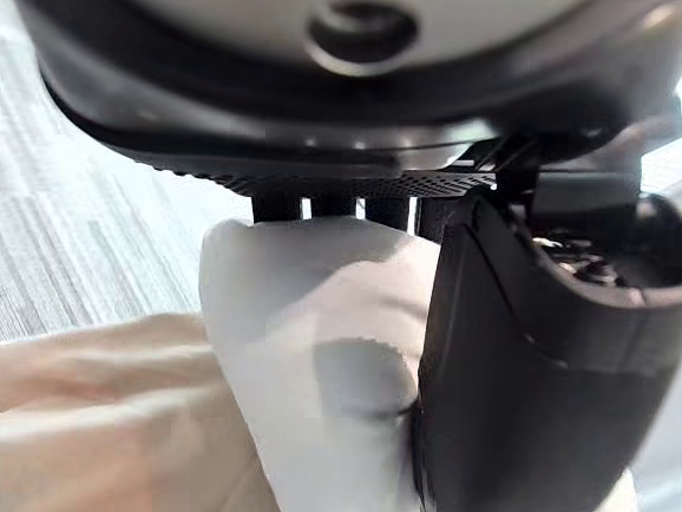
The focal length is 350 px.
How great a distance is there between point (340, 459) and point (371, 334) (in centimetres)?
3.0

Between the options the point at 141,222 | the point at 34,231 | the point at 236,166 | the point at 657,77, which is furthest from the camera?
the point at 141,222

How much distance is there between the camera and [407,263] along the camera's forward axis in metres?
0.104

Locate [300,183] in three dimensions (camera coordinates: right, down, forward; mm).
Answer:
(-8, -15, 75)

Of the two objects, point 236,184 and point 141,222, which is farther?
point 141,222

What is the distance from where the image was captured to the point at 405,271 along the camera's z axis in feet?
0.334

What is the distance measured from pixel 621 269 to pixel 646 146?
0.73 inches

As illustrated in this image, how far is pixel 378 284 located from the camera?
3.91 inches

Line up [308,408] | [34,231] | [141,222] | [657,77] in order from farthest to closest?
1. [141,222]
2. [34,231]
3. [308,408]
4. [657,77]

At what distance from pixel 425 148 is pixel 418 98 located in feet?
0.034

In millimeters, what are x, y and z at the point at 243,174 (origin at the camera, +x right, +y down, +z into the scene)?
(-18, -15, 68)

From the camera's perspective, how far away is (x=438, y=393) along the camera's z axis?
0.208ft

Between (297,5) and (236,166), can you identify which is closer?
(297,5)

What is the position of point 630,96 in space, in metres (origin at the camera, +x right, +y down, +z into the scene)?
(0.039, -0.021, 0.046)

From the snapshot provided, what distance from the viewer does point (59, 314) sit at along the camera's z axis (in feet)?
2.156

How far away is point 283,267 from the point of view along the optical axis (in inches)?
4.20

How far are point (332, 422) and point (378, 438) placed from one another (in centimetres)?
1.1

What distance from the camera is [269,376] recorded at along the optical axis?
0.092 m

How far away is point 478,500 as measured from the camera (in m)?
0.058

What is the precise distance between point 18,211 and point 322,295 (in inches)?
33.78

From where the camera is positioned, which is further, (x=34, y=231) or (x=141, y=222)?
(x=141, y=222)

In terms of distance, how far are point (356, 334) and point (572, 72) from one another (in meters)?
0.069

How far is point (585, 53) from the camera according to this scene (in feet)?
0.142
